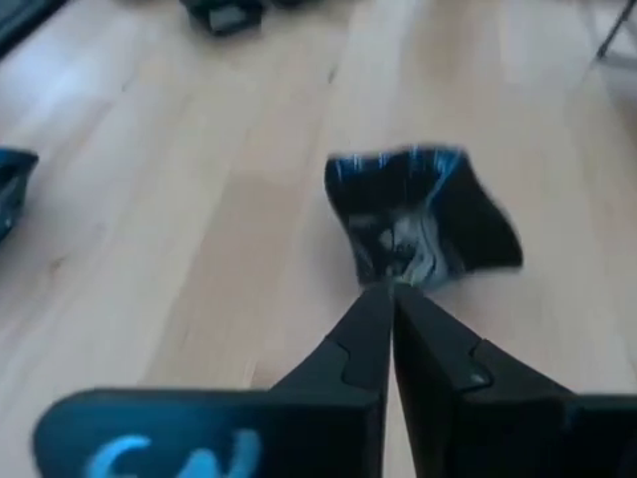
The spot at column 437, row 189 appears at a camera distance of 24 centimetres.
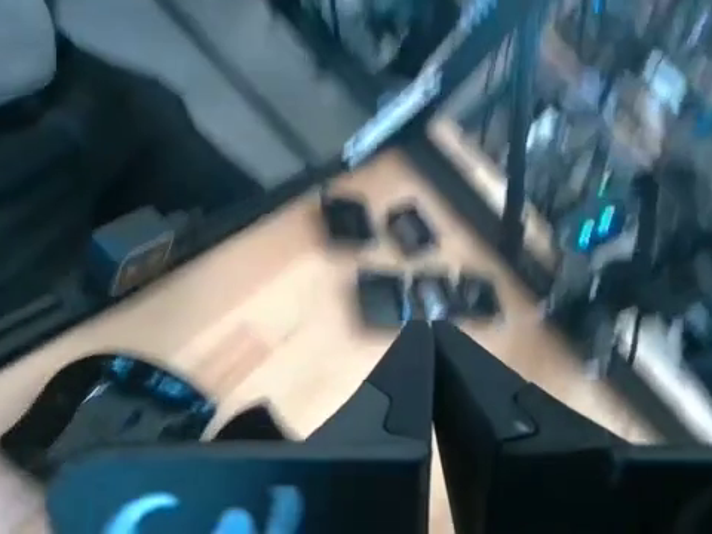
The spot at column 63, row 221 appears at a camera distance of 37 centimetres.
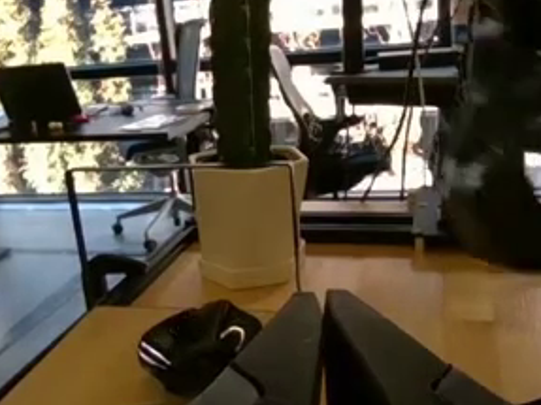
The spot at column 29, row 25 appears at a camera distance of 352 centimetres.
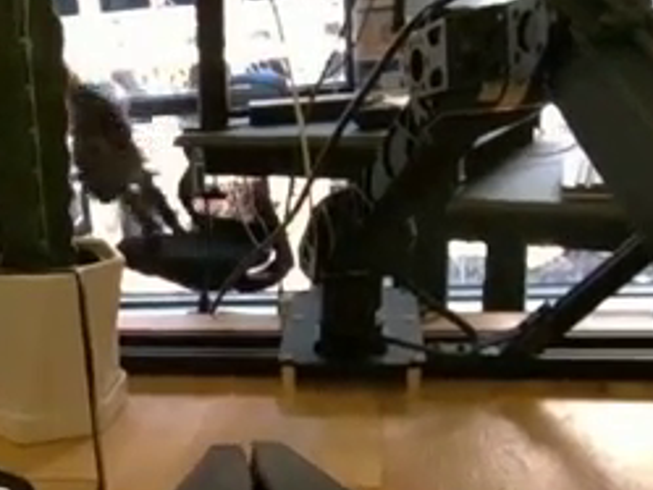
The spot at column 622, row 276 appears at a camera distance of 75 centimetres.
